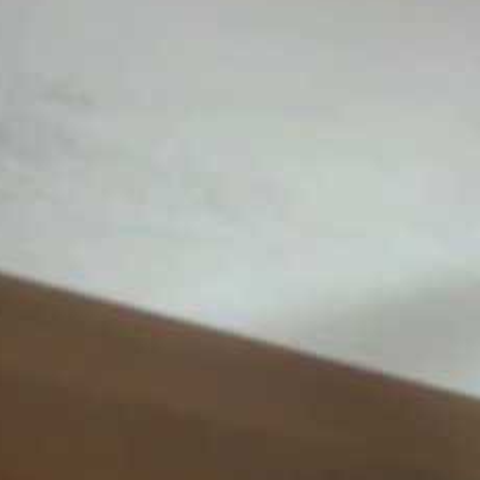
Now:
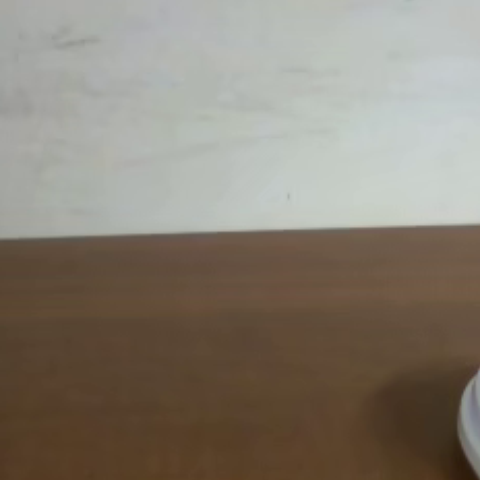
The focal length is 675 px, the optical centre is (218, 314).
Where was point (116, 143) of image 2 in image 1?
[81, 202]
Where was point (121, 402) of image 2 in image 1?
[11, 475]
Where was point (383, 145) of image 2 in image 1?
[327, 281]
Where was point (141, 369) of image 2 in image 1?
[40, 443]
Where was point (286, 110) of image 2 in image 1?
[249, 223]
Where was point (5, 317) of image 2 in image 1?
out of view
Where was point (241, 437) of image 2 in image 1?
out of view
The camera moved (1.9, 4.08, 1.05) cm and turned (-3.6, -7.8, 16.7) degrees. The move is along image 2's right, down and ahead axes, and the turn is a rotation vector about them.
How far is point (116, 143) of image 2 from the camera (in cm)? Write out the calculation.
Same point in image 1: (81, 202)
Lens distortion: small
Without the rotation = (81, 202) rotated by (3.6, 7.8, -16.7) degrees = (140, 192)
Shift in y = 192 - 143 = 49 px
Pixels from centre = 192 - 314 = -122 px
Depth = (focal length * move down - pixels from centre * move ahead) / shift = (675 * 4.08 - (-122) * 1.05) / 49 = (2754 - (-128.1)) / 49 = 2882.1 / 49 = 58.8 cm
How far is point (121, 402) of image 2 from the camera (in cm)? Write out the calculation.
Same point in image 1: (11, 475)
Lens distortion: small
Without the rotation = (11, 475) rotated by (3.6, 7.8, -16.7) degrees = (155, 465)
Shift in y = 465 - 402 = 63 px
Pixels from centre = 465 - 314 = 151 px
Depth = (focal length * move down - pixels from centre * move ahead) / shift = (675 * 4.08 - 151 * 1.05) / 63 = (2754 - 158.55) / 63 = 2595.45 / 63 = 41.2 cm
